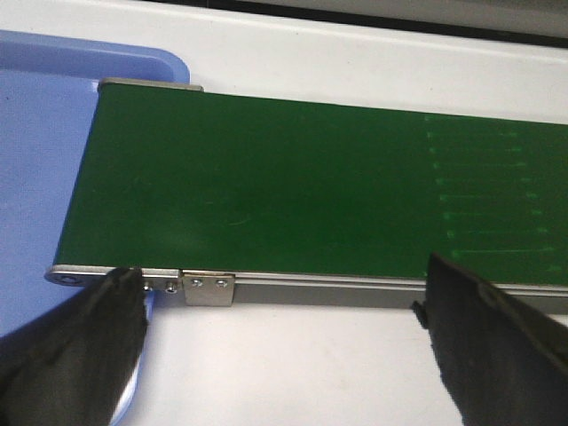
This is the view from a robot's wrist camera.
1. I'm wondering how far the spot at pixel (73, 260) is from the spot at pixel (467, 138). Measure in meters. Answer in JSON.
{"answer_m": 0.304}
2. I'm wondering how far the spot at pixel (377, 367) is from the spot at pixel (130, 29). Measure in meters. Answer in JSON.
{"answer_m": 0.400}
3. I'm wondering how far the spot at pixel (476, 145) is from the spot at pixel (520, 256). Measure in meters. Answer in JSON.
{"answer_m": 0.095}
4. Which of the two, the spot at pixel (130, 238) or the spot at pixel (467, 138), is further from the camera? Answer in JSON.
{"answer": "spot at pixel (467, 138)"}
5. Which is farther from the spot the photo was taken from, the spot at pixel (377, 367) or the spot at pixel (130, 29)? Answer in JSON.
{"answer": "spot at pixel (130, 29)"}
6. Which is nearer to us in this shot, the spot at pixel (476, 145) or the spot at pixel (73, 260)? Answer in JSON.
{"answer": "spot at pixel (73, 260)"}
